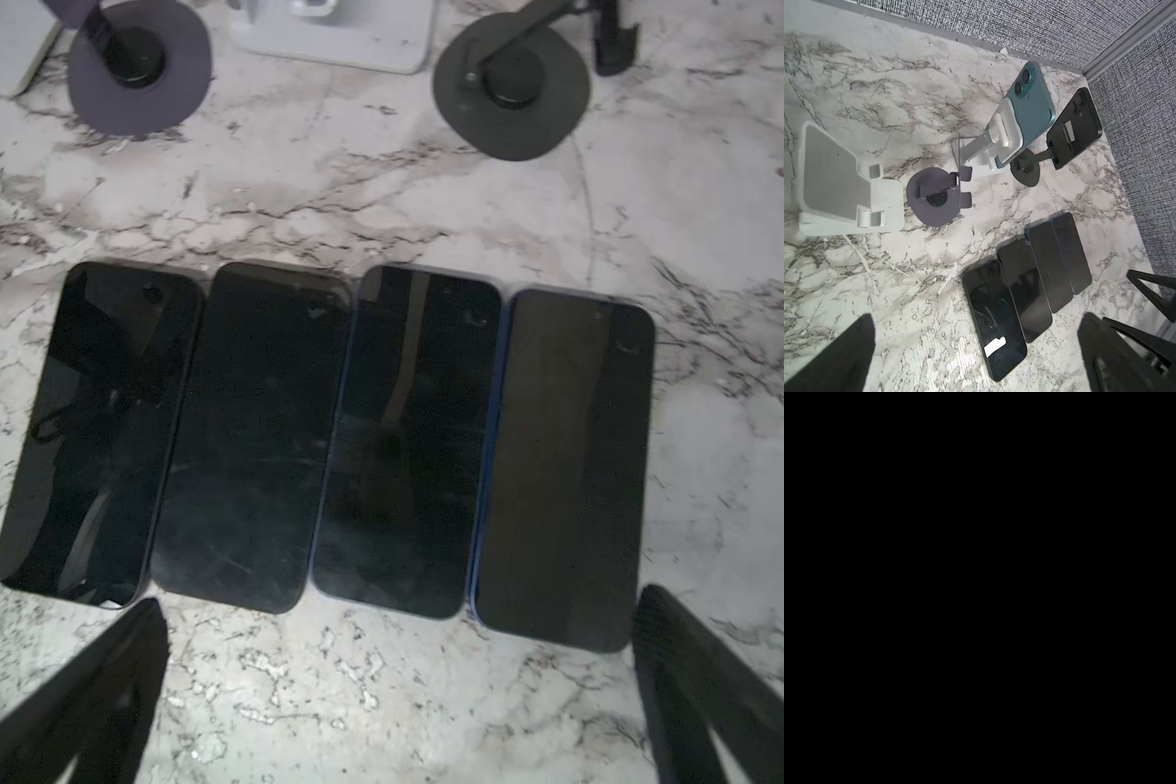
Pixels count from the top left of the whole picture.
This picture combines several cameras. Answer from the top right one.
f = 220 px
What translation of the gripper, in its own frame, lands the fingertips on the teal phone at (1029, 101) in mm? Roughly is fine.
65 millimetres to the right, 70 millimetres up and 209 millimetres forward, relative to the hand.

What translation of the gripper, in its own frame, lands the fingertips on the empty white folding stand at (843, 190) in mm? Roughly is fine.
113 millimetres to the left, 11 millimetres up and 114 millimetres forward, relative to the hand.

